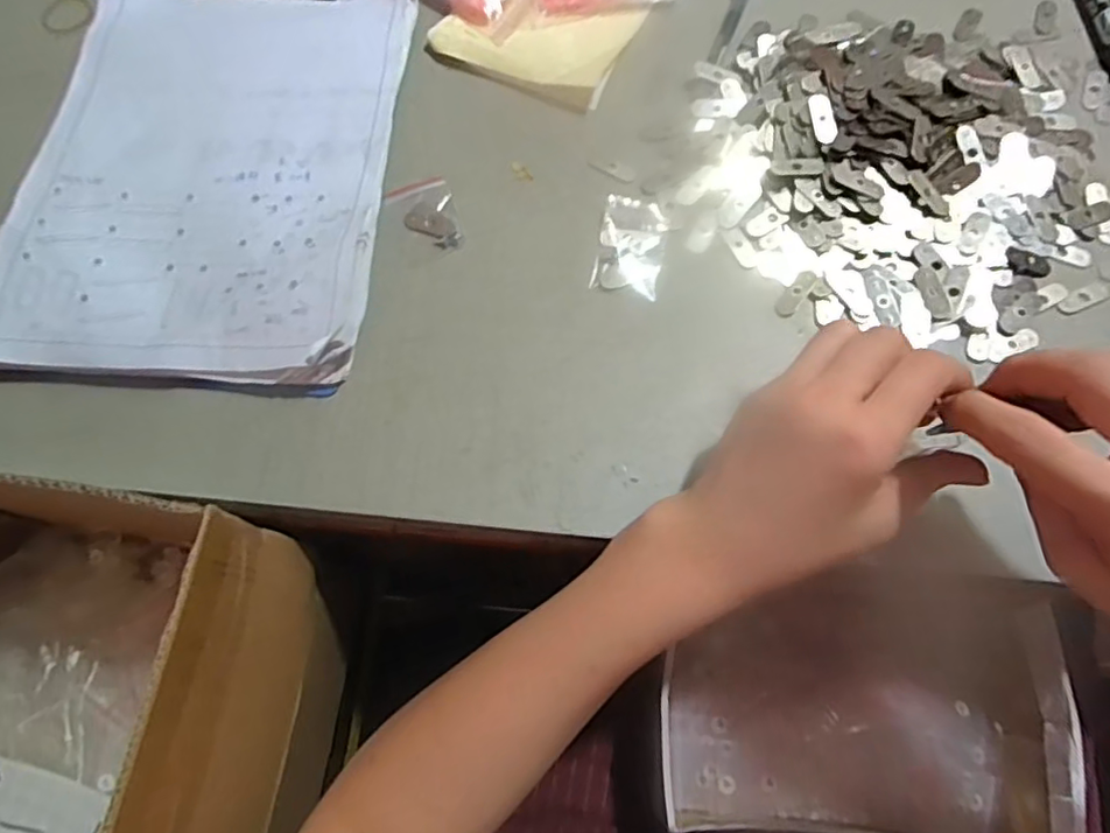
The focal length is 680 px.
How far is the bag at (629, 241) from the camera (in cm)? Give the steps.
Opposite edges: (632, 197), (615, 290)
Physical span ≈ 5.6 cm
Span in pixels = √((632 − 615)² + (290 − 197)²) = 95 px
Distance = focal length × physical span / span in pixels = 680 × 5.6 / 95 = 40.1 cm
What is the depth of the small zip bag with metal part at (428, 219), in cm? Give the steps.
Opposite edges: (427, 179), (447, 252)
Physical span ≈ 4.6 cm
Span in pixels = √((447 − 427)² + (252 − 179)²) = 76 px
Distance = focal length × physical span / span in pixels = 680 × 4.6 / 76 = 41.2 cm
